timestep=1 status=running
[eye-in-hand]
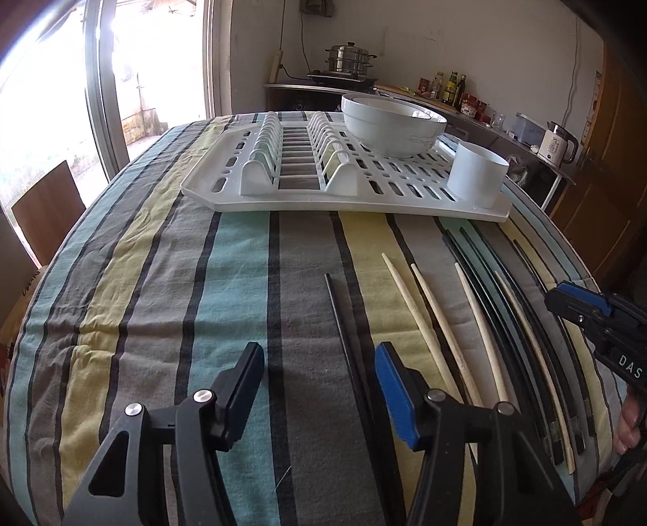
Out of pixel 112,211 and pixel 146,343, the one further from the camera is pixel 112,211.
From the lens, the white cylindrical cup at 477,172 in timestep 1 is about 8.5 inches away.
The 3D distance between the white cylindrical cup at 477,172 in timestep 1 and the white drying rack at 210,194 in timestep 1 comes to 11.0 inches.
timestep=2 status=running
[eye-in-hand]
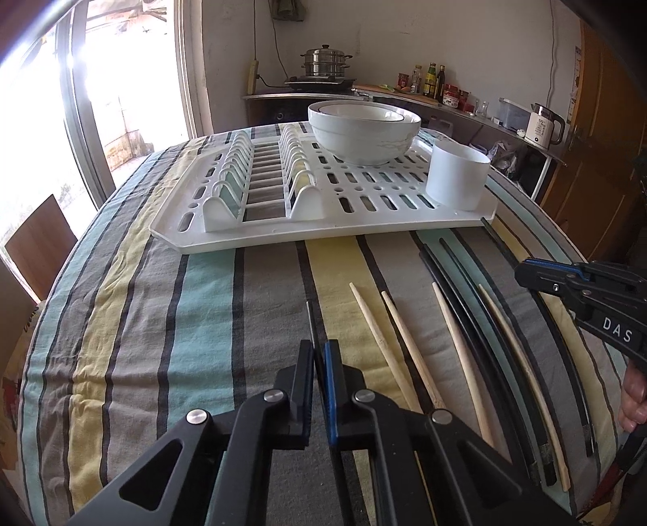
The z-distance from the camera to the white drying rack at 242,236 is 7.8 inches.
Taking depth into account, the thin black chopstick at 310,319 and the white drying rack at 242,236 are 3.7 inches apart.
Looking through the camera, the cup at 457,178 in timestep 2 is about 8.3 inches away.
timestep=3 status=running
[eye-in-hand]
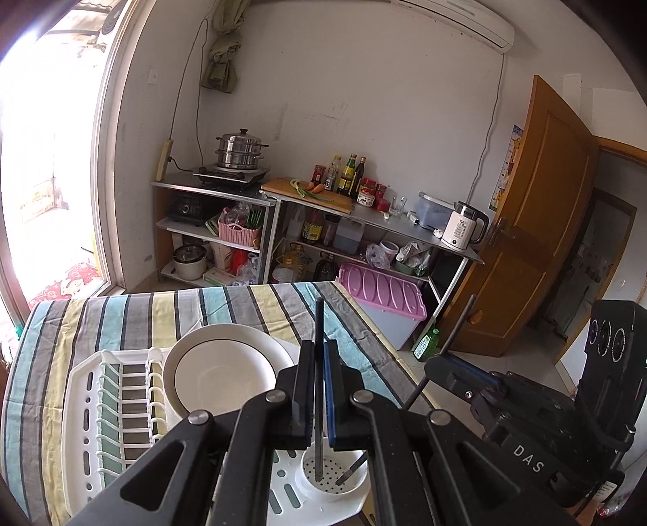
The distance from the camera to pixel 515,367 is 62.4 inches.
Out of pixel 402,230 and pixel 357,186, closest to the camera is pixel 402,230.
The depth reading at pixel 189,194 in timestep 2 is 10.0 inches.
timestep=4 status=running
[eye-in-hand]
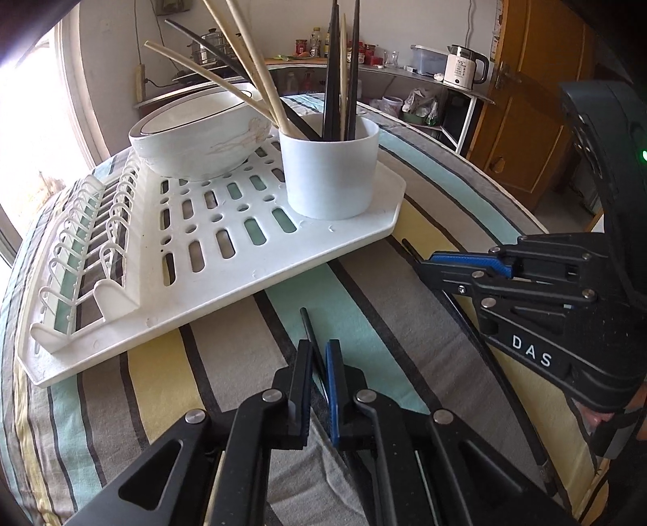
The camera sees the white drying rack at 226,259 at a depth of 6.2 inches.
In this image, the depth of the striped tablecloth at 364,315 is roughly 5.7 inches.
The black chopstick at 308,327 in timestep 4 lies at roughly 5.5 inches from the camera.
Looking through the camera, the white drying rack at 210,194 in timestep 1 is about 8.0 inches away.
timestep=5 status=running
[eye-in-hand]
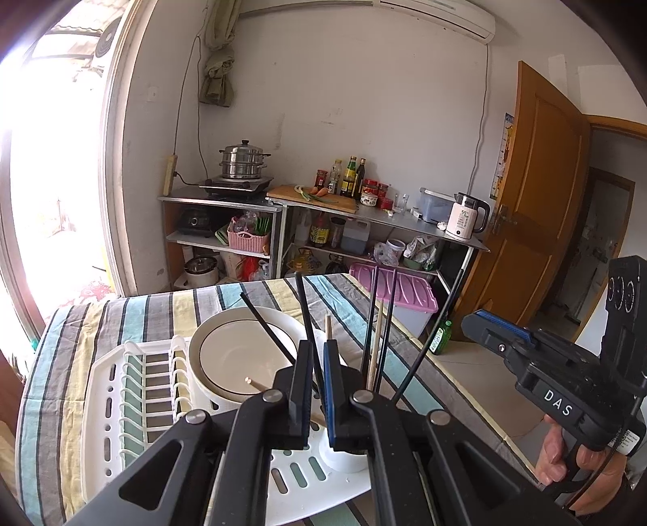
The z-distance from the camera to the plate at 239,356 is 11.5 inches.
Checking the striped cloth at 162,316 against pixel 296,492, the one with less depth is pixel 296,492.
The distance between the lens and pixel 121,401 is 8.7 inches.
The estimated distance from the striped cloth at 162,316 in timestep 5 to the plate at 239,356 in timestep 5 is 8.6 inches.
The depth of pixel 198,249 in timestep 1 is 6.9 inches.
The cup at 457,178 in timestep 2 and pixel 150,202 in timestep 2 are 15.0 inches apart.
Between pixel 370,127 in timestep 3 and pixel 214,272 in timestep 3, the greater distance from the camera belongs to pixel 214,272 in timestep 3.
